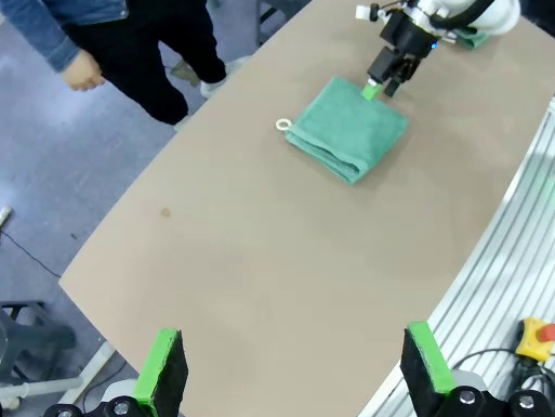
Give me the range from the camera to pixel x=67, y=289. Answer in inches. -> 27.8
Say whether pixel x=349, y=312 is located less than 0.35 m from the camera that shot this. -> nope
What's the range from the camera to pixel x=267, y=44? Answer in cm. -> 83.5
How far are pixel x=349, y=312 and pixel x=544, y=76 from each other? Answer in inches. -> 28.3
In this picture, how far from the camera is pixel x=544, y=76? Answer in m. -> 0.745
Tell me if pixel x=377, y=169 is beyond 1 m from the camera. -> nope
